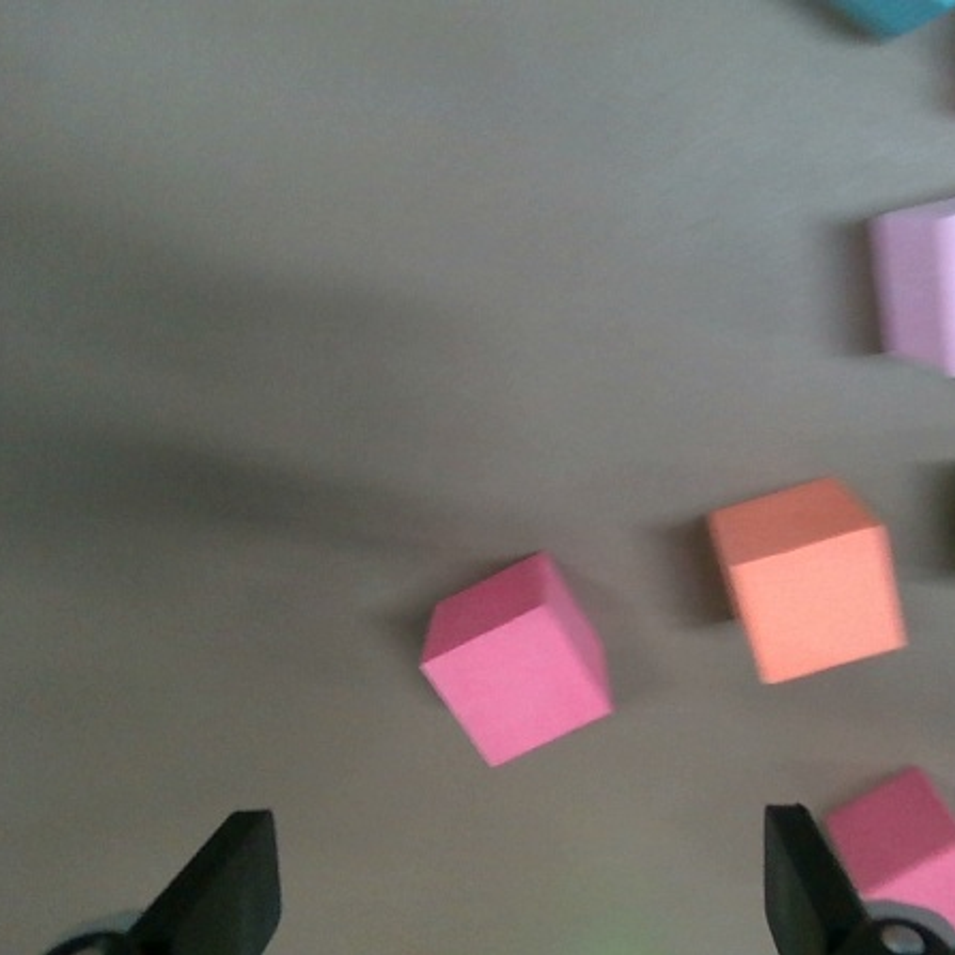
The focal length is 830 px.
<question>Grasp planning: width of the orange block near 802,554?
(A) 11 cm
(B) 19 cm
(C) 7 cm
(D) 4 cm</question>
<answer>C</answer>
<question>Say the depth of the orange block near 802,554.
(A) 33 cm
(B) 127 cm
(C) 65 cm</question>
<answer>A</answer>
<question>What is the depth value of the magenta cube near 513,656?
(A) 34 cm
(B) 48 cm</question>
<answer>A</answer>
